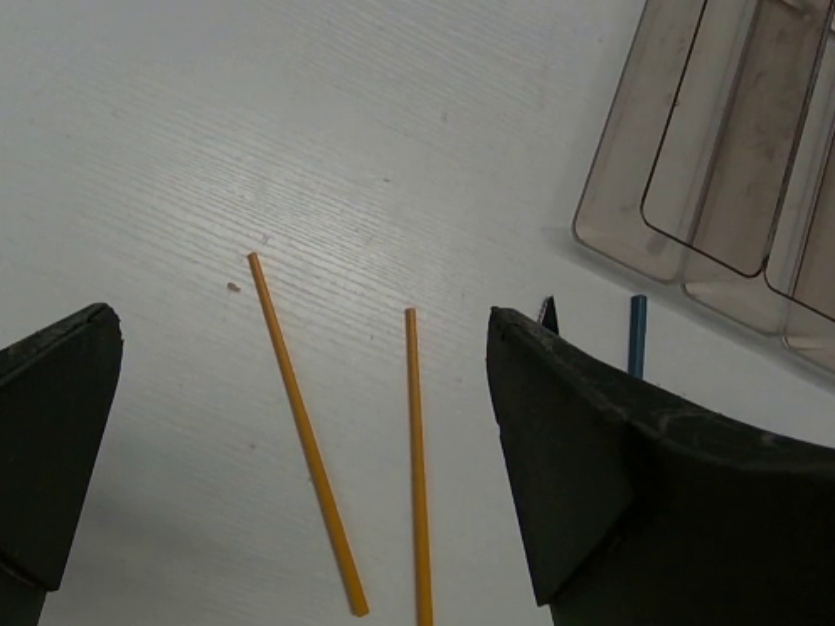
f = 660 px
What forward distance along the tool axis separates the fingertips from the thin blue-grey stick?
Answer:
around 5.3 inches
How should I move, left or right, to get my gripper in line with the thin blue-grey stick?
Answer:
right
